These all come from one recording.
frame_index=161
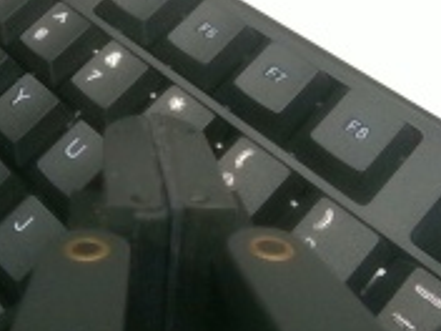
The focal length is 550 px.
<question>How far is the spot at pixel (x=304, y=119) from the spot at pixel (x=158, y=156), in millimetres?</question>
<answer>42 mm</answer>
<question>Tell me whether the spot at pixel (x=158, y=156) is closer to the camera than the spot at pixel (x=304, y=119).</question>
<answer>Yes</answer>
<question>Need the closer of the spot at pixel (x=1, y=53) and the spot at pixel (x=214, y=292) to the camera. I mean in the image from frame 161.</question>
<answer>The spot at pixel (x=214, y=292)</answer>
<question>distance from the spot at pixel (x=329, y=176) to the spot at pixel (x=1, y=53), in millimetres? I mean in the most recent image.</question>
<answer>78 mm</answer>
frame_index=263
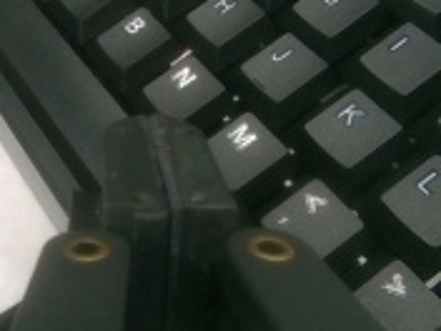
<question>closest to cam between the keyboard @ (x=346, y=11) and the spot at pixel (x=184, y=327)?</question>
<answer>The spot at pixel (x=184, y=327)</answer>
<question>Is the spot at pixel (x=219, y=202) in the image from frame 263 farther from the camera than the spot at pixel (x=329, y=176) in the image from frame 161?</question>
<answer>No</answer>
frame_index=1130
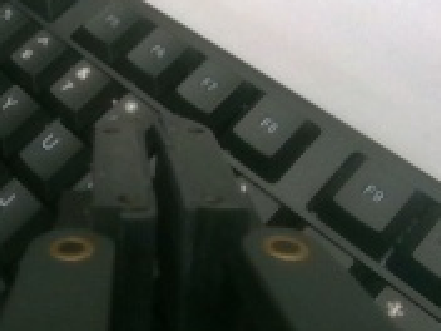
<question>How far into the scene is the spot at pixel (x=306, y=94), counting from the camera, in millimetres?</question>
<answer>172 mm</answer>
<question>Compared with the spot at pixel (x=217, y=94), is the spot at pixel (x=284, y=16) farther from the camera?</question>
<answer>Yes</answer>
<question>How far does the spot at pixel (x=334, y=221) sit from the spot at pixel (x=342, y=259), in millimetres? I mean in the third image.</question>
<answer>10 mm</answer>
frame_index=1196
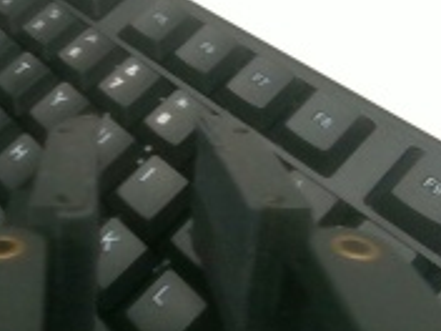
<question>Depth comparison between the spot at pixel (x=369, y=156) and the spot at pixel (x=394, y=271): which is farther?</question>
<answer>The spot at pixel (x=369, y=156)</answer>
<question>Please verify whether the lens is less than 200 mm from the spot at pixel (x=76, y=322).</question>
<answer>Yes</answer>
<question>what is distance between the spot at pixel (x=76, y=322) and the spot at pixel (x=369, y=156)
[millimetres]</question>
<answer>90 mm</answer>
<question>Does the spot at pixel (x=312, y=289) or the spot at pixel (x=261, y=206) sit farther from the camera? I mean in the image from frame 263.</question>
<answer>The spot at pixel (x=261, y=206)</answer>
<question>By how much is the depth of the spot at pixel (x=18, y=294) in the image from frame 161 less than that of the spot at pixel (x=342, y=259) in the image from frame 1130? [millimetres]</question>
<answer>23 mm</answer>
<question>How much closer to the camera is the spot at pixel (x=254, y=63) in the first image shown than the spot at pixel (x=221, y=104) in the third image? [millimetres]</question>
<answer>24 mm</answer>
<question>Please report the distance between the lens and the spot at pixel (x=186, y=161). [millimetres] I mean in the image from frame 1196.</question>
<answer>142 mm</answer>
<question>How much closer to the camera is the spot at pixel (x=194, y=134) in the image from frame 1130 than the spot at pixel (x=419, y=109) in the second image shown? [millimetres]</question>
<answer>20 mm</answer>
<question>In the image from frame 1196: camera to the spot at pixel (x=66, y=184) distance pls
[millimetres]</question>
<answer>75 mm</answer>
